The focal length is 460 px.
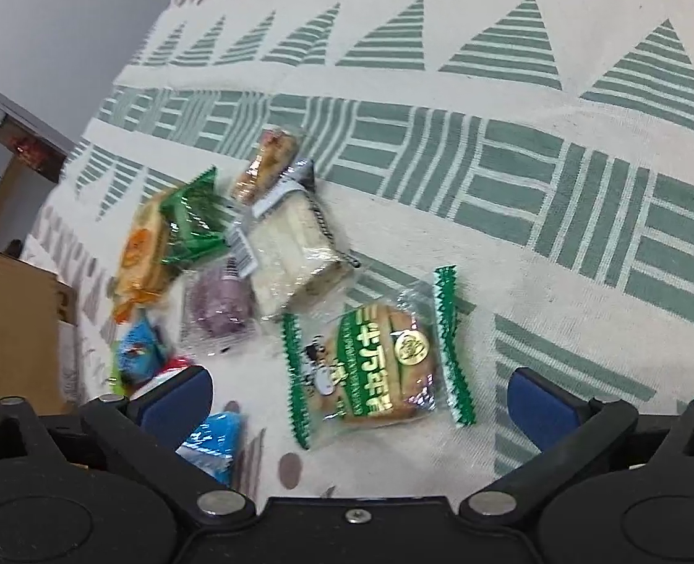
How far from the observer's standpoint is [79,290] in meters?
0.37

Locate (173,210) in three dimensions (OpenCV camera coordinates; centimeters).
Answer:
(-11.5, -4.6, 28.9)

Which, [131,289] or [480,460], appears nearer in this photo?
[480,460]

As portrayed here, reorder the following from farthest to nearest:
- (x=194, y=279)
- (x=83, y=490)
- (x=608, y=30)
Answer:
(x=194, y=279)
(x=608, y=30)
(x=83, y=490)

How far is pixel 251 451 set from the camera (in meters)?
0.21

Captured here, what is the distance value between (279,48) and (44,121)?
1236 mm

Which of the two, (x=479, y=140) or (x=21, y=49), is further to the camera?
(x=21, y=49)

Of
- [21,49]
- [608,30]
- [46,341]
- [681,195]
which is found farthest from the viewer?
[21,49]

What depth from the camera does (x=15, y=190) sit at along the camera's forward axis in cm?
191.9

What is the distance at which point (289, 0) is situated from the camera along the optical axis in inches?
13.87

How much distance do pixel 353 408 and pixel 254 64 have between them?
0.28m

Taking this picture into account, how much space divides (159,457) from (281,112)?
268 millimetres

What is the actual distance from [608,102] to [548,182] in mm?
53

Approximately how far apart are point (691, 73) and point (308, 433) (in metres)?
0.25

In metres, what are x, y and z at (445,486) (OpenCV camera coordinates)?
(0.037, 0.079, 0.163)

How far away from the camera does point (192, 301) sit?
25.1cm

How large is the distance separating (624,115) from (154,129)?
1.285 feet

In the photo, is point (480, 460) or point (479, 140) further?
point (479, 140)

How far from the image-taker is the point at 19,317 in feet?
1.00

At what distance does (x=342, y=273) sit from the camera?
0.714ft

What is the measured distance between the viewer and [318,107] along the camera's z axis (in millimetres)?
275

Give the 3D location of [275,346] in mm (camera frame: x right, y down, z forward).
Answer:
(-35, 32, 227)

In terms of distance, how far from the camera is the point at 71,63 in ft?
3.69
